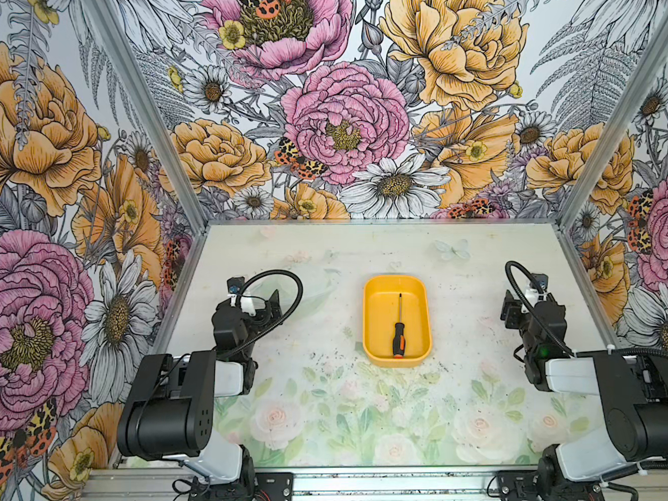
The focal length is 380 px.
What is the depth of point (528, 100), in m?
0.97
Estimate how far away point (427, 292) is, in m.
1.07
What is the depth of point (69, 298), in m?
0.73
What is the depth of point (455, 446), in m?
0.82
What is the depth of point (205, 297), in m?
1.07
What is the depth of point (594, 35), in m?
0.86
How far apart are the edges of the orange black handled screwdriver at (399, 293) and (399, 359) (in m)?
0.19
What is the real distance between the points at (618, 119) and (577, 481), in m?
0.85
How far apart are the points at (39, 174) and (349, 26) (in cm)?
66.7
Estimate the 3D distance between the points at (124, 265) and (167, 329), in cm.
23.6
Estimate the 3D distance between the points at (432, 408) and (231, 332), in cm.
47.3
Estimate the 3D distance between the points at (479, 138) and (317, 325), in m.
0.67
